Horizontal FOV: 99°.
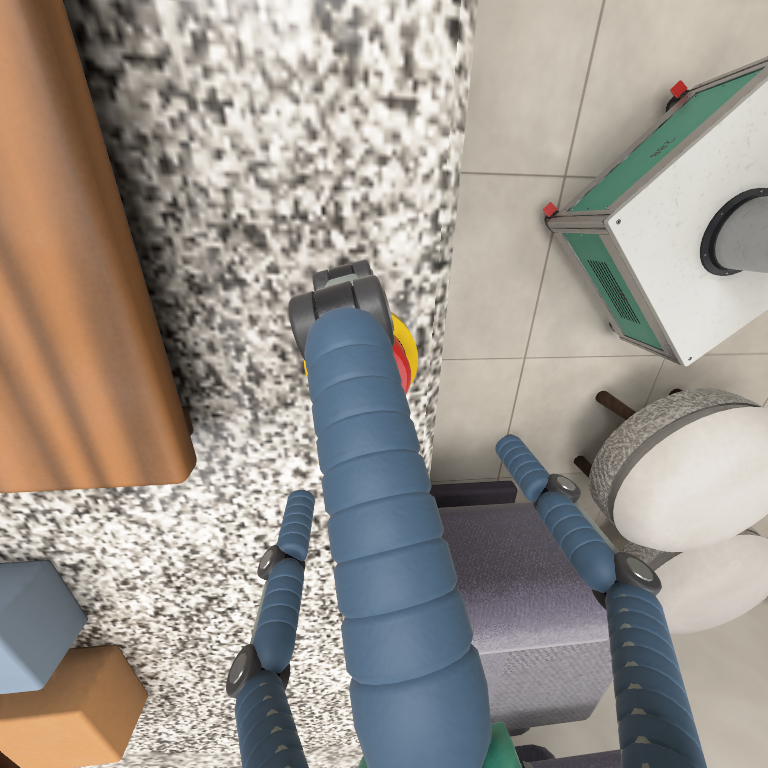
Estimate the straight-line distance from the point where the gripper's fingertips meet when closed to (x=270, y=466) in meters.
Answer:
0.109

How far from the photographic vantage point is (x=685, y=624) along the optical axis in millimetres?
1434

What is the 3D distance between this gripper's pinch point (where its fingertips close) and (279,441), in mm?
92

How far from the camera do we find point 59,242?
0.126m

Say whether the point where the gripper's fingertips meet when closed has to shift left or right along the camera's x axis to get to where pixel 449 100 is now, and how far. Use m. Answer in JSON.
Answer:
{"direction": "right", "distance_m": 0.028}

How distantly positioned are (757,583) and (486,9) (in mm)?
2239

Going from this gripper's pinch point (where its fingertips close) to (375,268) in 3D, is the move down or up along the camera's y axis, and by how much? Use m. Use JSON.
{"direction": "up", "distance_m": 0.084}

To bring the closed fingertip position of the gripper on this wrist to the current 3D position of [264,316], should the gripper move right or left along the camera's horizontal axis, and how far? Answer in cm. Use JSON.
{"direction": "left", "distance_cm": 7.1}

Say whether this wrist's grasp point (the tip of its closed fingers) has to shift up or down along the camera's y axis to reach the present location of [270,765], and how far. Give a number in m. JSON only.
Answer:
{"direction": "down", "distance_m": 0.081}

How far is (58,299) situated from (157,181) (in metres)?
0.070

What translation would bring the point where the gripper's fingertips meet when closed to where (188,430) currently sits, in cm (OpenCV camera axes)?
(-11.6, 0.6, 1.3)

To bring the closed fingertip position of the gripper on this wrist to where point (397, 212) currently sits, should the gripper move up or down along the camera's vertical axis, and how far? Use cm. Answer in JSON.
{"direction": "up", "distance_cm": 11.0}

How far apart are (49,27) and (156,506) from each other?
252mm

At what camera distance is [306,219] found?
0.549ft

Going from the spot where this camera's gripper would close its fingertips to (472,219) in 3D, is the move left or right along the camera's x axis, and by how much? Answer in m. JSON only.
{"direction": "right", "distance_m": 0.277}

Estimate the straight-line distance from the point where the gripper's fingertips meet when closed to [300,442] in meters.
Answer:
0.083

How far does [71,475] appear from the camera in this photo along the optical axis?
172 mm

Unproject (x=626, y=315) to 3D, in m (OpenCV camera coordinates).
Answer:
(0.772, -0.218, 1.037)

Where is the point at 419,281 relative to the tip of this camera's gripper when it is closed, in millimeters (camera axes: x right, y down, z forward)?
(17, -79, 13)

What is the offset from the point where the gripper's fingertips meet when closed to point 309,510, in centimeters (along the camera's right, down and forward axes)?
(-4.4, 4.9, 0.4)
